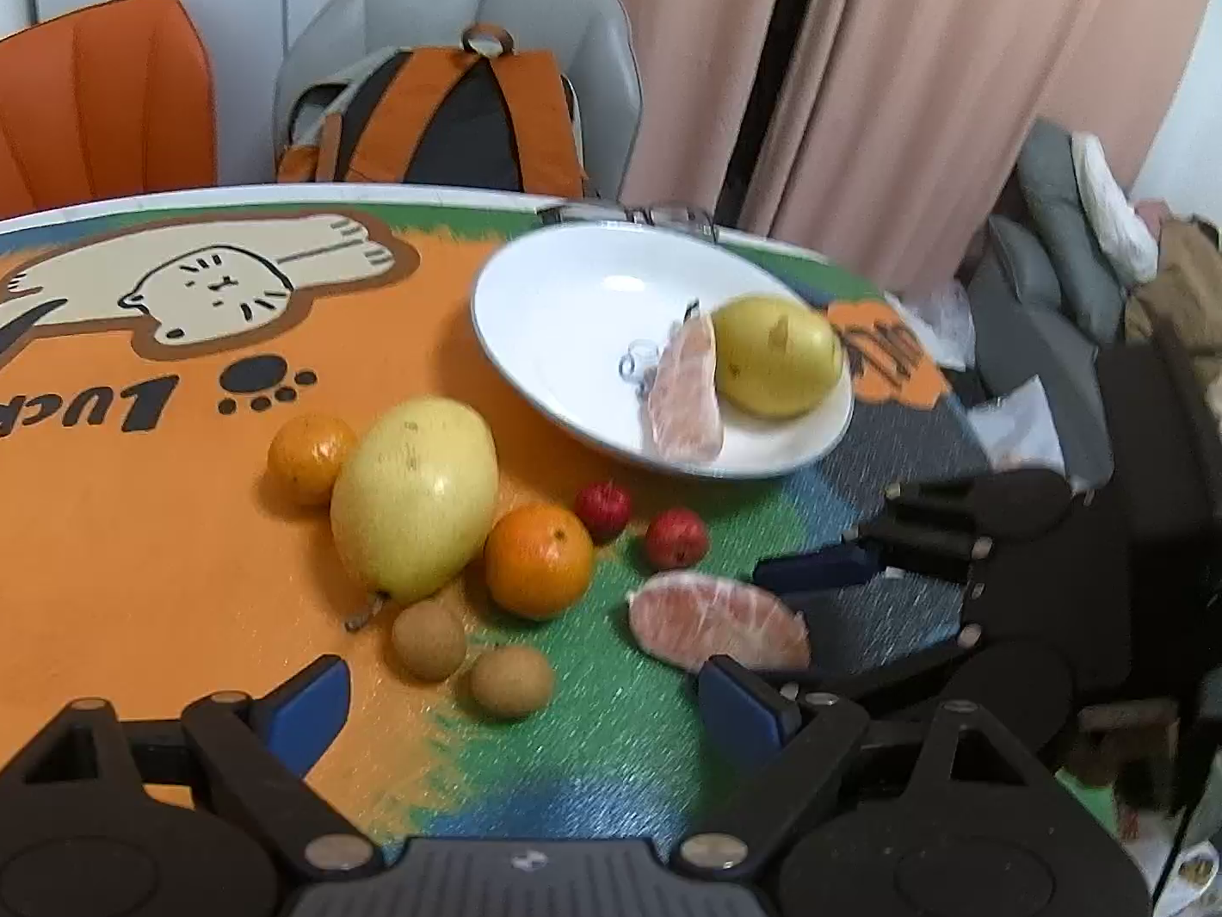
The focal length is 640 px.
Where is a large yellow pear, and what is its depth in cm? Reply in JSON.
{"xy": [411, 507], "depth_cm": 20.7}
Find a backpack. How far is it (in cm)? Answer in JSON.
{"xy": [464, 114], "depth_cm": 61.6}
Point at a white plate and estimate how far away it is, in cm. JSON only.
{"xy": [559, 305], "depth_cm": 34.7}
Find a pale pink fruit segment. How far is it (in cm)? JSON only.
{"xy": [684, 616], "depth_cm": 23.7}
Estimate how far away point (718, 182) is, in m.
1.453
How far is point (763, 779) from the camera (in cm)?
7.6
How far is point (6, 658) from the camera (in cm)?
19.8
